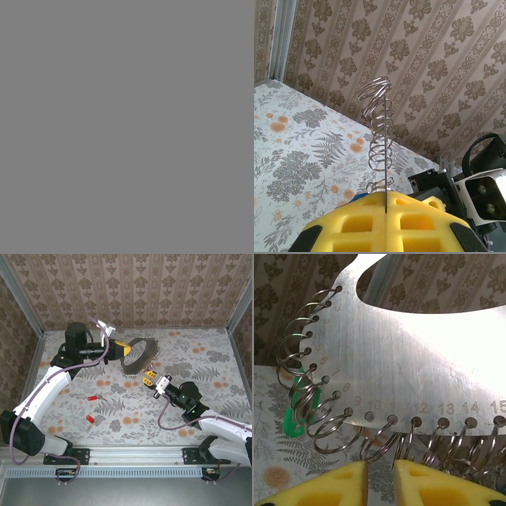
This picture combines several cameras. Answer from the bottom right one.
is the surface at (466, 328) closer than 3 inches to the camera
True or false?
False.

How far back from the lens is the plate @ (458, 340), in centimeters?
10.4 centimeters.

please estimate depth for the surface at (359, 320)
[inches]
4.8 inches.

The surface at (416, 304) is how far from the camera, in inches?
29.8 inches.

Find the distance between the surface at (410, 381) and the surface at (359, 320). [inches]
1.5 inches.

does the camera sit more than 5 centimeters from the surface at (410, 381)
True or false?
True.

